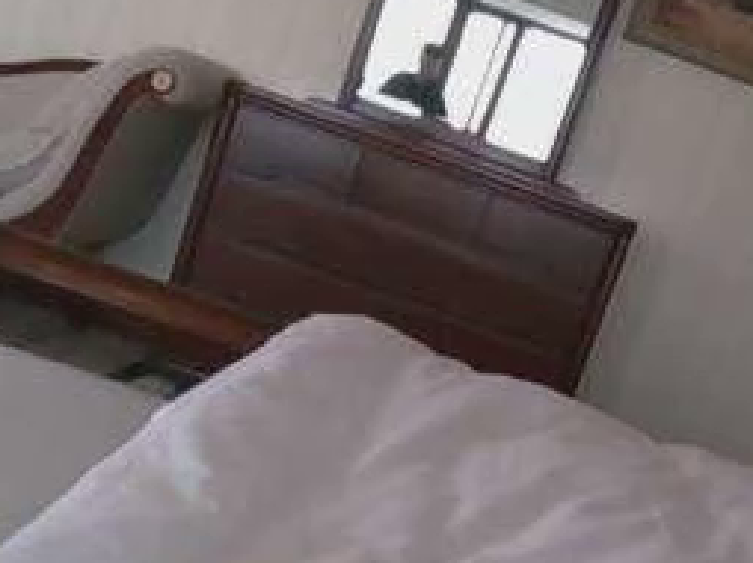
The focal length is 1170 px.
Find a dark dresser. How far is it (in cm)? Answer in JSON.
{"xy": [324, 211], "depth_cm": 313.5}
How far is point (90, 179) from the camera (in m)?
2.89
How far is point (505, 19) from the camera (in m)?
3.51
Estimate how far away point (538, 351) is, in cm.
320.5
